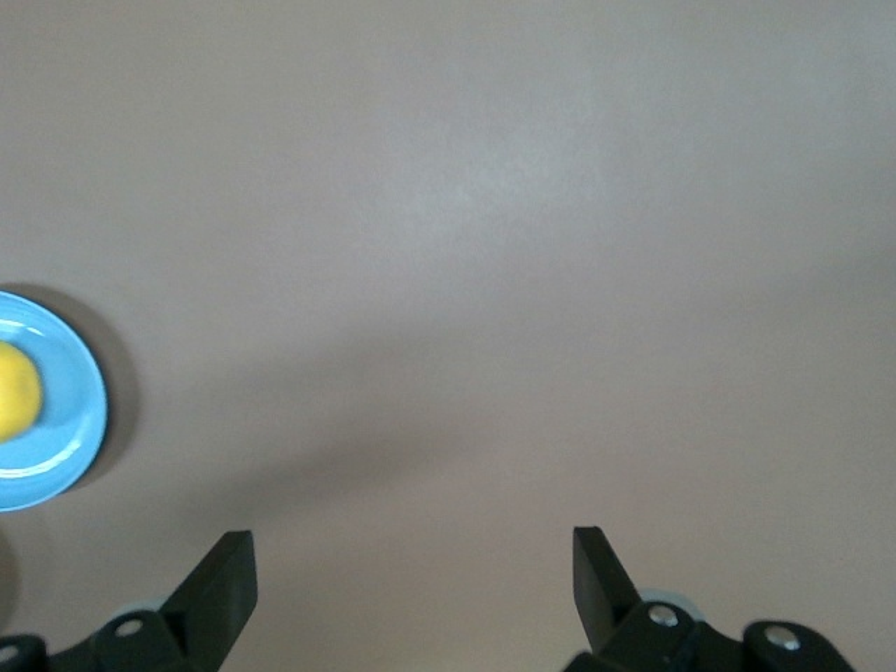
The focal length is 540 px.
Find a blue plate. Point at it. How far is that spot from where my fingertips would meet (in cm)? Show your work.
Where the fingertips would meet: at (415, 535), depth: about 16.4 cm
Blue plate: at (76, 422), depth: about 48.4 cm
Forward = object depth - fingertip depth = 48.4 - 16.4 = 32.0 cm
Right of the fingertips: about -32.8 cm
Down from the fingertips: about 1.6 cm
Straight-line distance = sqrt(forward^2 + right^2 + down^2) = sqrt(32.0^2 + (-32.8)^2 + 1.6^2) = 45.9 cm
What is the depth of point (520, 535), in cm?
54.2
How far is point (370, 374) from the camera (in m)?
0.51
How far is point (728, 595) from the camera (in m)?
0.57
